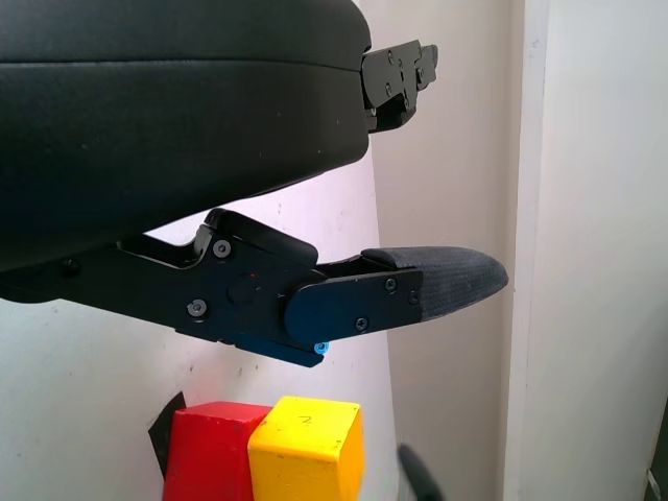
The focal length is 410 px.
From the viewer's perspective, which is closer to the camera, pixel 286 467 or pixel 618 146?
pixel 286 467

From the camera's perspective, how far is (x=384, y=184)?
569mm

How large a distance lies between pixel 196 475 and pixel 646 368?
840mm

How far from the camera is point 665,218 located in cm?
64.0

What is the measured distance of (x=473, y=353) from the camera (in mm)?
627

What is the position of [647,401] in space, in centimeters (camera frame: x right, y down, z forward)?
(58.8, 28.9, 75.9)

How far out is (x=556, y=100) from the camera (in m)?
0.601

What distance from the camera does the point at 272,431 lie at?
0.652 feet

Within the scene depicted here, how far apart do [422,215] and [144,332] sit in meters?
0.446

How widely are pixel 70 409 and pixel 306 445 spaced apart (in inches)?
3.92

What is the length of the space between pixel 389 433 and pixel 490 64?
0.565 m

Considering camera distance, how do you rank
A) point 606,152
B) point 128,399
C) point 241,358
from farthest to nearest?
1. point 606,152
2. point 241,358
3. point 128,399

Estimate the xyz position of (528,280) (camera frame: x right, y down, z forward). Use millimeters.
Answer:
(257, 44, 536)

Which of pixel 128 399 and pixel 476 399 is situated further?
pixel 476 399

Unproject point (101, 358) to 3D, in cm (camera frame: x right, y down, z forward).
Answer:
(-9.8, 4.7, 17.1)

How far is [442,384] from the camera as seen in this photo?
656 mm

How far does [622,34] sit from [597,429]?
70.2 cm

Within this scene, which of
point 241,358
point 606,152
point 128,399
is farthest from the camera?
point 606,152

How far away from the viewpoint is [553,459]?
83.4 cm

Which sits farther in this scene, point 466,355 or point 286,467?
point 466,355

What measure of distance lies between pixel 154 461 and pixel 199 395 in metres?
0.039

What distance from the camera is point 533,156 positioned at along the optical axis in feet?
1.598

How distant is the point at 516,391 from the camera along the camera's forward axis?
0.595 meters
